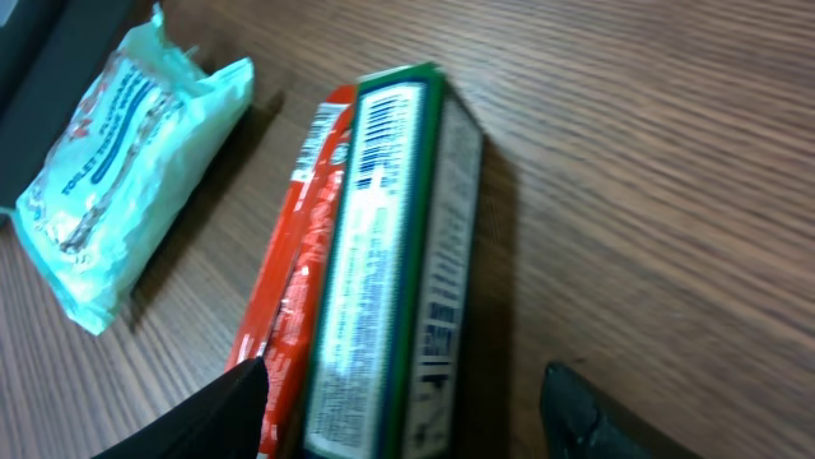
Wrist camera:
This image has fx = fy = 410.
Q: What's the overall length of the teal wipes pack located at (159, 110), in inches? Return JSON.
A: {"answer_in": 4.4}
Q: Out of the green box located at (395, 292) and the teal wipes pack located at (159, 110), which one is the farther away? Return JSON.
A: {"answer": "teal wipes pack"}
Q: Can you measure the green box located at (395, 292) to the teal wipes pack located at (159, 110), in inches? Return JSON.
A: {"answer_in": 5.1}
